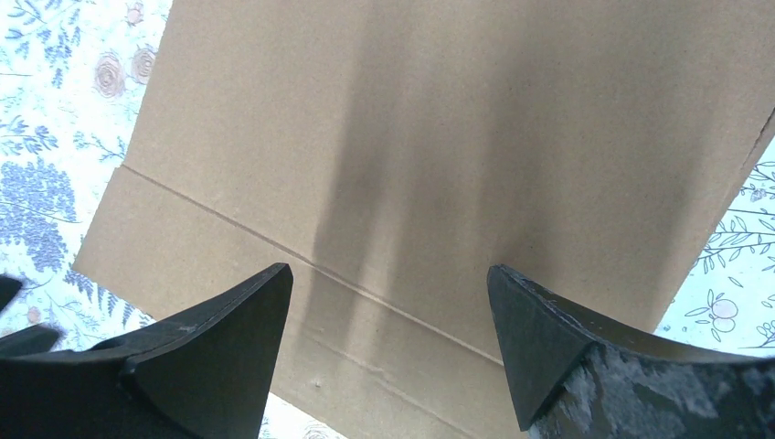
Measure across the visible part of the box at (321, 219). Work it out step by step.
True span: about 28.3 cm
Edges: (94, 219), (718, 219)
Apparent span = 718 - 94 = 624 px
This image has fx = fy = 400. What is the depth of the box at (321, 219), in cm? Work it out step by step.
Distance from the camera = focal length * true span / apparent span = 400 * 28.3 / 624 = 18.1 cm
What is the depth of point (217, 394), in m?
0.088
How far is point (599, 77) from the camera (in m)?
0.143
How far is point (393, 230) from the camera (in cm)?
16.8
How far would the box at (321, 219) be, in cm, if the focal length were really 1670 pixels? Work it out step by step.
Distance from the camera = focal length * true span / apparent span = 1670 * 28.3 / 624 = 75.7 cm
